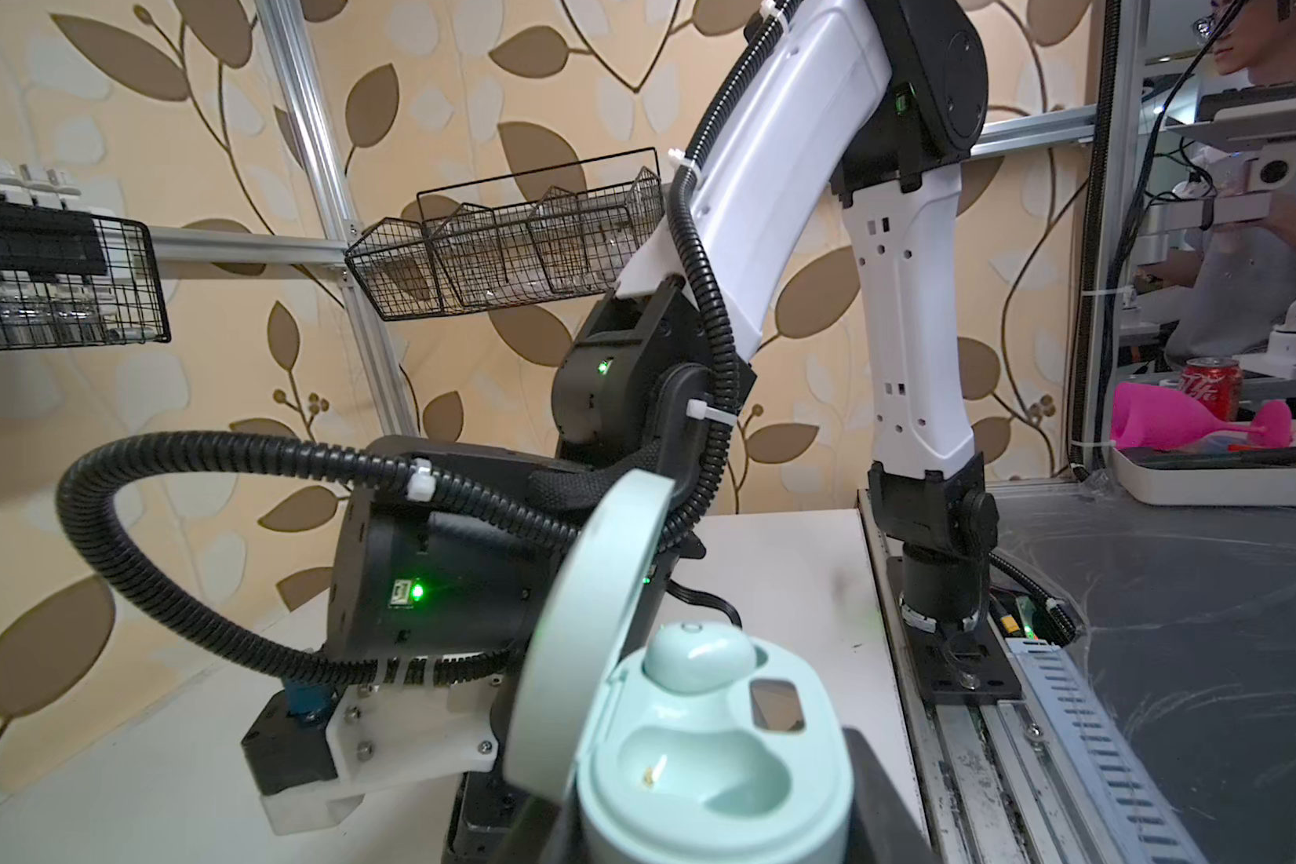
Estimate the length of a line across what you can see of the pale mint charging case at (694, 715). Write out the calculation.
Actual span ~ 3.9 cm
Opposite edges: (580, 802), (781, 649)
Span in the image = sqrt((781 - 580)**2 + (802 - 649)**2) = 253 px
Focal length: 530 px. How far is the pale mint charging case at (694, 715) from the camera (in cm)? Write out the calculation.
Depth = focal length * actual span / span in the image = 530 * 3.9 / 253 = 8.2 cm
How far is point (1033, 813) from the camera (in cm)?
30.2
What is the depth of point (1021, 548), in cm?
56.1
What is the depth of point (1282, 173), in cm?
62.4
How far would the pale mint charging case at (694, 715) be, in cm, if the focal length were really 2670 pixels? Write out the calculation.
Depth = focal length * actual span / span in the image = 2670 * 3.9 / 253 = 41.2 cm
